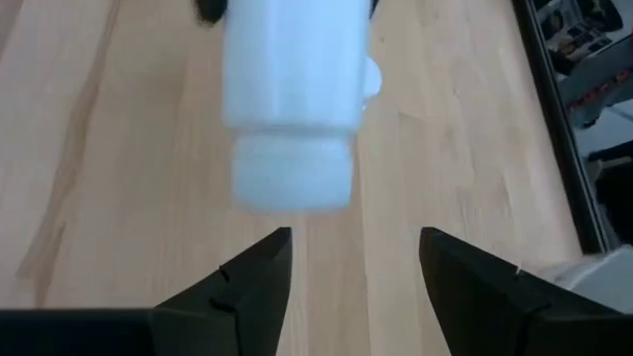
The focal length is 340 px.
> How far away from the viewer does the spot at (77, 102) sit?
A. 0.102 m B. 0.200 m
B.
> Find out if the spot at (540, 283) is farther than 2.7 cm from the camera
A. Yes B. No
A.
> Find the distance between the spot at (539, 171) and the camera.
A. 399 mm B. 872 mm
A.
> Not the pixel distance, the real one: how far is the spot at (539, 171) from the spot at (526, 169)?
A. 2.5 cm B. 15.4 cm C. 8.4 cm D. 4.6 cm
A.
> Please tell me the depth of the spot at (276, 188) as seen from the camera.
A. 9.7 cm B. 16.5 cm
A.
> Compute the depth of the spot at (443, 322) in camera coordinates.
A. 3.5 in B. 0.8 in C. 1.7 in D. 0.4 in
A.
